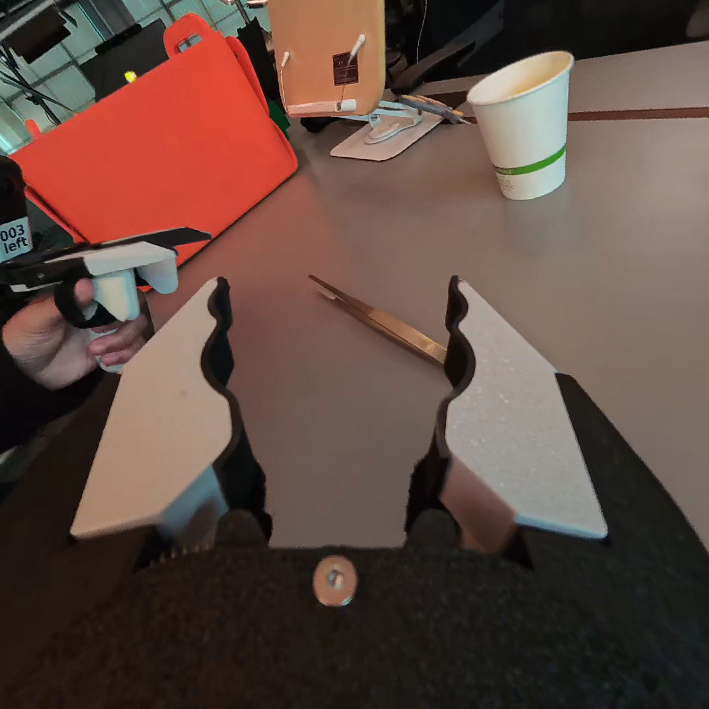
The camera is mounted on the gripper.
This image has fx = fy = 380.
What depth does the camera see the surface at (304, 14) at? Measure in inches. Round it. It's roughly 22 inches from the lens.
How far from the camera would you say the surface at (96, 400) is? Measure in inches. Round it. Close to 3 inches.
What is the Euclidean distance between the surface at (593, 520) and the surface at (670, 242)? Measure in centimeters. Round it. My estimate is 32 centimeters.
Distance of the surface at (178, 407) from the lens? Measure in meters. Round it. It's about 0.08 meters away.
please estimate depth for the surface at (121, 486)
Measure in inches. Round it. Close to 3 inches.
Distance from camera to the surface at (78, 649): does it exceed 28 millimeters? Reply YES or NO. YES
